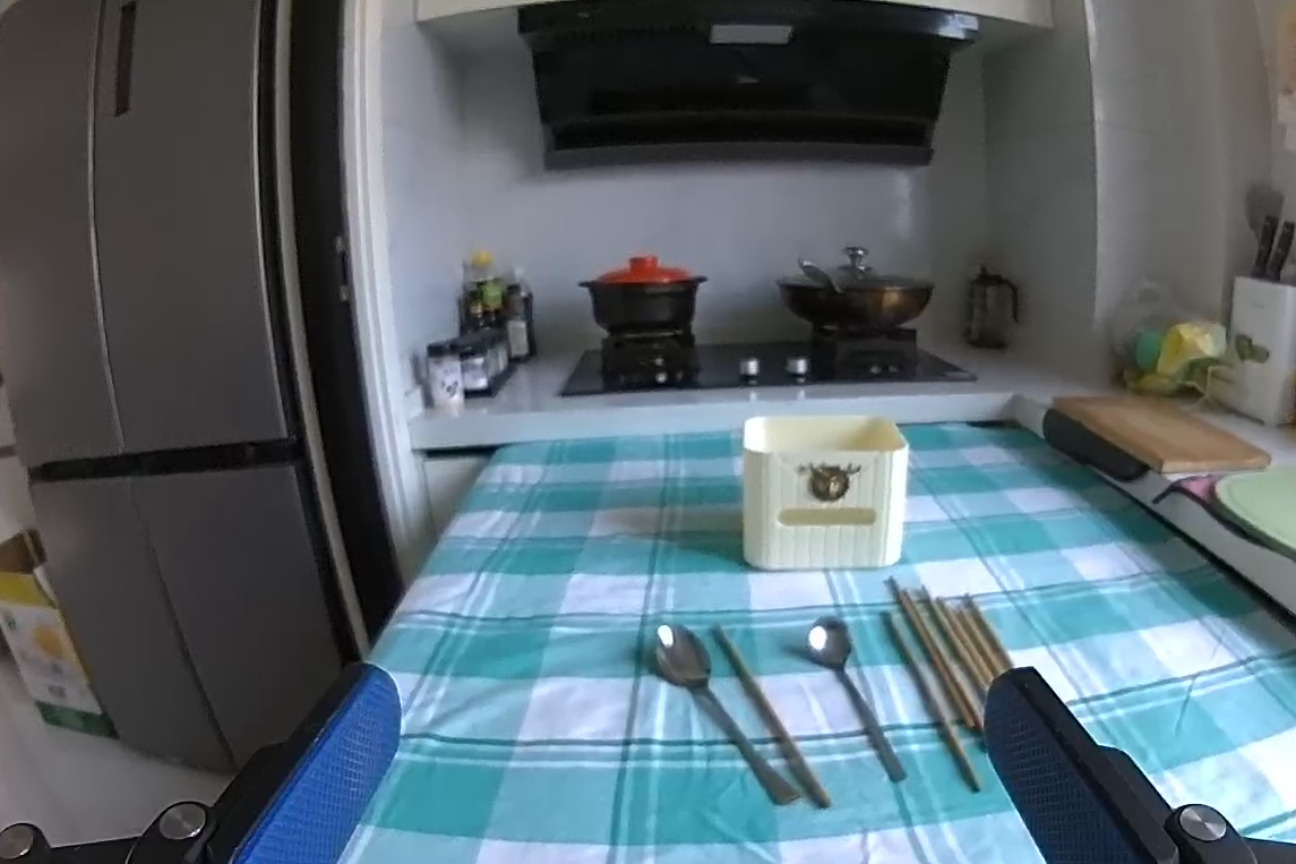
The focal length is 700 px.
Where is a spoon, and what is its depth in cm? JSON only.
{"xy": [678, 655], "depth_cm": 53.2}
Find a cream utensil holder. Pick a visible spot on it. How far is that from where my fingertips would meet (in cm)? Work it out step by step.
Where the fingertips would meet: at (686, 655), depth ≈ 13.1 cm
Cream utensil holder: at (822, 481), depth ≈ 65.7 cm
Ahead = object depth - fingertip depth = 65.7 - 13.1 = 52.6 cm
Right of the fingertips ≈ 12.8 cm
Down from the fingertips ≈ -2.6 cm
Straight-line distance = √(ahead² + right² + down²) = √(52.6² + 12.8² + (-2.6)²) = 54.2 cm
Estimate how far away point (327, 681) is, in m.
1.17
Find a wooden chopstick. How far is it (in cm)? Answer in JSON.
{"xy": [784, 742], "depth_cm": 45.1}
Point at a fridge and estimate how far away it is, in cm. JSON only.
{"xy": [181, 506], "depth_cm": 104.9}
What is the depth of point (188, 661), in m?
1.16
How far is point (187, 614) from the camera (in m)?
1.12
